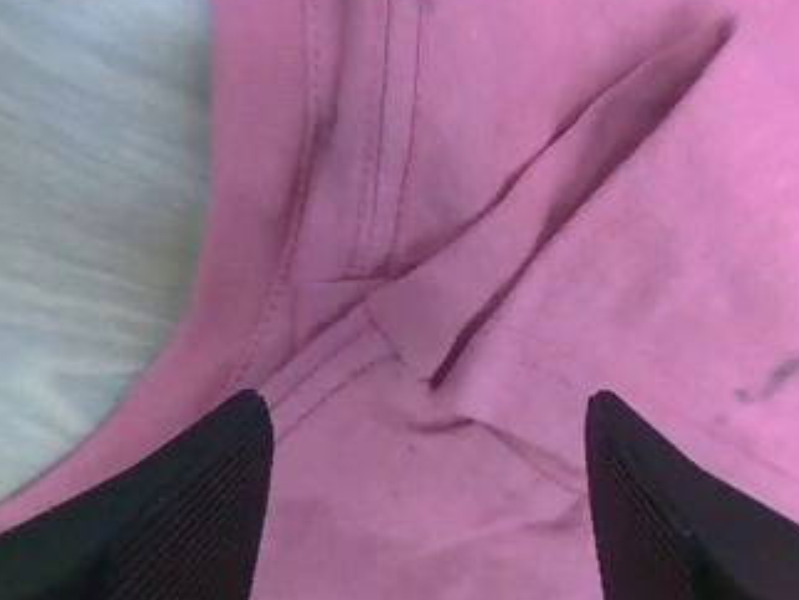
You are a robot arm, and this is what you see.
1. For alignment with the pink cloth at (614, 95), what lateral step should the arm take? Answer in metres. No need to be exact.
0.04 m right.
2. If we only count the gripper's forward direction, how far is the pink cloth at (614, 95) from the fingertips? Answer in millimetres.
67 mm.
